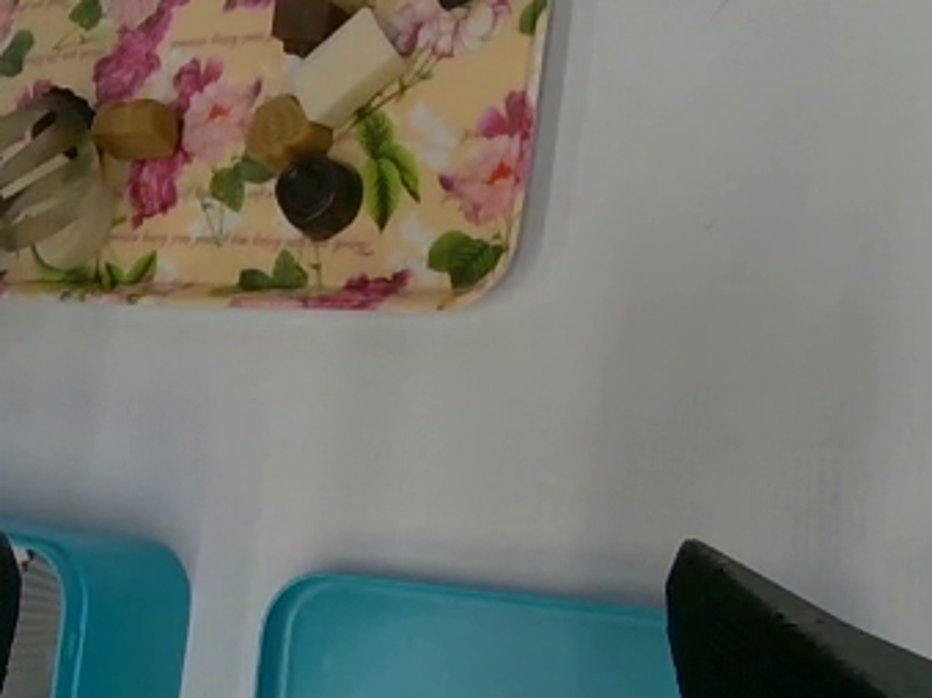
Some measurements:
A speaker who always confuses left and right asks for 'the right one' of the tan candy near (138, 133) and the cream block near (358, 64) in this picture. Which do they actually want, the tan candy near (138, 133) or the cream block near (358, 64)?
the tan candy

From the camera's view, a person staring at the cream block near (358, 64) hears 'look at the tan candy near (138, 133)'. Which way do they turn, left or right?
left

